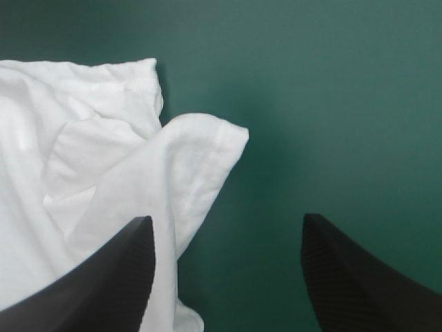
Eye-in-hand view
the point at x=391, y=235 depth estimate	23.6 centimetres.
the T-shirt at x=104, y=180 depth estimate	22.5 centimetres.
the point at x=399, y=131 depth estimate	22.7 centimetres.
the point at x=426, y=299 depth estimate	6.9 centimetres.
